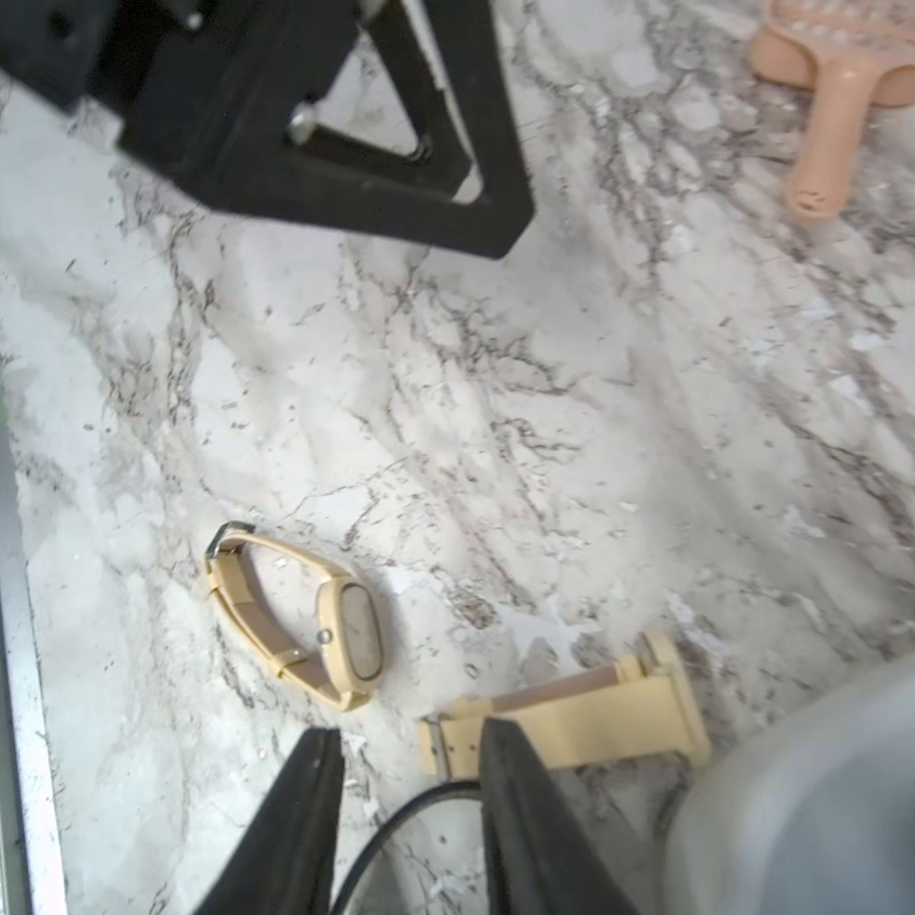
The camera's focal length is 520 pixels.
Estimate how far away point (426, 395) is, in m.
0.217
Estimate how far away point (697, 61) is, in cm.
27.5
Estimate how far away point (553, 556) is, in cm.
18.9
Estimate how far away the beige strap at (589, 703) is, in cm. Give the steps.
True size ≈ 6.5 cm
Edge pixels: (449, 712), (694, 698)
Size in pixels = √((694 - 449)² + (712 - 698)²) = 245 px
Distance from the camera = focal length · true size / size in pixels = 520 · 6.5 / 245 = 13.8 cm
